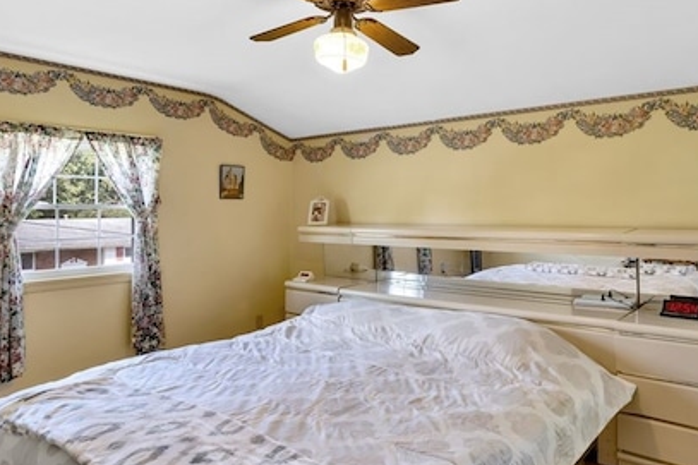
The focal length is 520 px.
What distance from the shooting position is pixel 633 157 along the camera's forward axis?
9.66 feet

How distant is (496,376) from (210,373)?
1.40m

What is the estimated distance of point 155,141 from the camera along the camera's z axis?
13.5 ft

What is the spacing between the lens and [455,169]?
3873 millimetres

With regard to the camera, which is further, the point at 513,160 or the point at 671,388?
the point at 513,160

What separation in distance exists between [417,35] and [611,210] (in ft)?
5.32

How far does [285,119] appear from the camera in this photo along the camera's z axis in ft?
15.2

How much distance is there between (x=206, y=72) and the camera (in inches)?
152

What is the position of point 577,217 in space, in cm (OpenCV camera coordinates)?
(151, -10, 322)

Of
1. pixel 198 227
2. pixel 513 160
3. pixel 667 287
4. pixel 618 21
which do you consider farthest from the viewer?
pixel 198 227

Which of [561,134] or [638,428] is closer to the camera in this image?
[638,428]

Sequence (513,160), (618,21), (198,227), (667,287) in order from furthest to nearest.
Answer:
(198,227) → (513,160) → (667,287) → (618,21)

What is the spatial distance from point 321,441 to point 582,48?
231 cm

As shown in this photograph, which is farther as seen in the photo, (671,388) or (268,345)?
(268,345)

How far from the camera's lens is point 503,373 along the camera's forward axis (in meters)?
2.47

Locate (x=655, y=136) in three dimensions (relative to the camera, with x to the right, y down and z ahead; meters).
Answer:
(1.84, -0.58, 2.85)

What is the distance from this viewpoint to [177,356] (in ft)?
9.71

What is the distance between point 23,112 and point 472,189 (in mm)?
3038

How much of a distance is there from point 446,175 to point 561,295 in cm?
127

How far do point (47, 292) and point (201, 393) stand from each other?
6.42ft

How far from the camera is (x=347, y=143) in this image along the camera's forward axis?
15.2 feet

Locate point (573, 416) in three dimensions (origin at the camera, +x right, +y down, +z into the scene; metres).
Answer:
(0.97, 0.79, 2.13)

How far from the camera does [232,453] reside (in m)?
1.71
